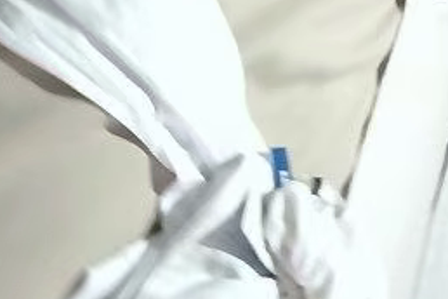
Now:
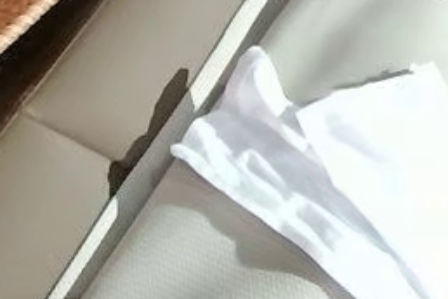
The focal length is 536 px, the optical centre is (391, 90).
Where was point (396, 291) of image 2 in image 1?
[88, 61]
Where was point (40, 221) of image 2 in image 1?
out of view
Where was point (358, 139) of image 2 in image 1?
out of view
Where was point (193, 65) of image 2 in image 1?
out of view
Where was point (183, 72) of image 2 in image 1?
out of view
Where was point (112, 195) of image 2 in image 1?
out of view
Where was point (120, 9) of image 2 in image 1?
out of view
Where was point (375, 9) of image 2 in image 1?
out of view
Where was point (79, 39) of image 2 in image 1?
out of view
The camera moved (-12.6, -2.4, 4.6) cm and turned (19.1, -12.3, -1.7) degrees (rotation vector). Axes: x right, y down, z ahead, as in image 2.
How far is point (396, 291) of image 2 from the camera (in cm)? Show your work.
Same point in image 1: (88, 61)
Lens distortion: small
Corrected for the turn = (88, 61) rotated by (-19.1, 12.3, 1.7) degrees = (217, 232)
Parallax in x = 217 - 396 = -179 px
Pixels from centre = 217 - 391 = -174 px
Depth = (focal length * move right - pixels from centre * move ahead) / parallax = (536 * (-12.6) - (-174) * 4.6) / (-179) = (-6753.6 - (-800.4)) / (-179) = -5953.2 / (-179) = 33.3 cm
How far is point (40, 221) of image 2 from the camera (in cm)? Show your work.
Same point in image 1: out of view, so can't triangulate
Depth: about 34.5 cm
